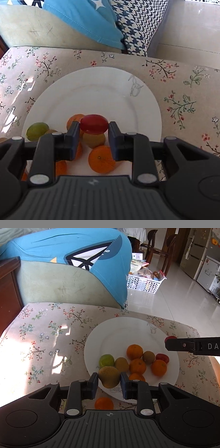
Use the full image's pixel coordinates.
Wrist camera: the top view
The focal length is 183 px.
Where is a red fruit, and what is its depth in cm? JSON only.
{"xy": [94, 124], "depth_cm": 14.2}
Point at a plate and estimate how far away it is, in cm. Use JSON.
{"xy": [95, 85], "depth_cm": 28.5}
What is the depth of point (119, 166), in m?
0.20
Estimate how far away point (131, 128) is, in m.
0.23
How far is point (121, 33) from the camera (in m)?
0.34
